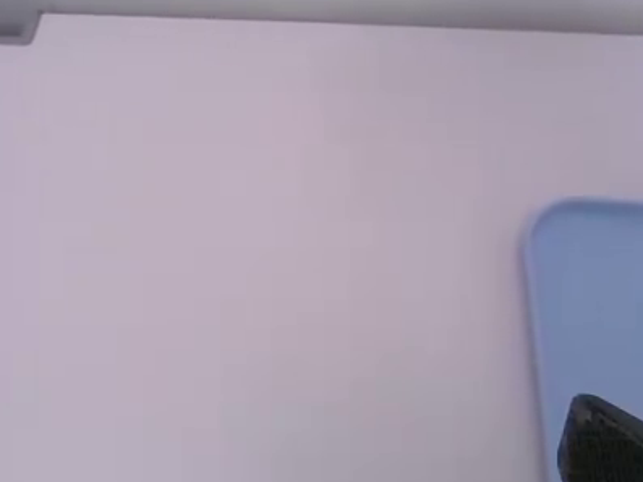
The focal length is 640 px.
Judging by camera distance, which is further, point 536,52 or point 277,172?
point 536,52

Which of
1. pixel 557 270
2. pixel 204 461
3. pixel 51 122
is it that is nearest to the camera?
pixel 204 461

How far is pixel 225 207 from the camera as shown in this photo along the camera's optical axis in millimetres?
373

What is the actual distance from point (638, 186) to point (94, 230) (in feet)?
1.055

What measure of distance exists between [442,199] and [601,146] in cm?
10.8

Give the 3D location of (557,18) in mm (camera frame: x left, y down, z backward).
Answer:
(-167, -159, -463)

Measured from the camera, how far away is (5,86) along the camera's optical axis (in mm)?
405

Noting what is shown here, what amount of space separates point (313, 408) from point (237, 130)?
0.581ft

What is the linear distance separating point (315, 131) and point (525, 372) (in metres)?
0.183

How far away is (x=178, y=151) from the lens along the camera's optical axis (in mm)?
389

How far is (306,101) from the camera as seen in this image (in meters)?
0.411

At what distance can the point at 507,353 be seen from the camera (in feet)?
1.133

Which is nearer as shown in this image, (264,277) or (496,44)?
(264,277)

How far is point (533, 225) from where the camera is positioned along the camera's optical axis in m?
0.373

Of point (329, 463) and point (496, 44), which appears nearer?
point (329, 463)

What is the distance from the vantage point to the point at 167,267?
35.4cm

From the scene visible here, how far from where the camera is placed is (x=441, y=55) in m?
0.433

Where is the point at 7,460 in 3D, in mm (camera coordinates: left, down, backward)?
(156, 109, -305)

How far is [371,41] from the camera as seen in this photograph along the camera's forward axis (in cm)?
43.7

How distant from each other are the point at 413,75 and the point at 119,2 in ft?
0.741

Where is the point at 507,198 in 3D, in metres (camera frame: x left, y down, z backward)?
(-0.108, -0.026, -0.387)

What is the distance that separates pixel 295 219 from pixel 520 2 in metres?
0.232

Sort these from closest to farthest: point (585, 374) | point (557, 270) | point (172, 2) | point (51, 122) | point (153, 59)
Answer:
point (585, 374) < point (557, 270) < point (51, 122) < point (153, 59) < point (172, 2)
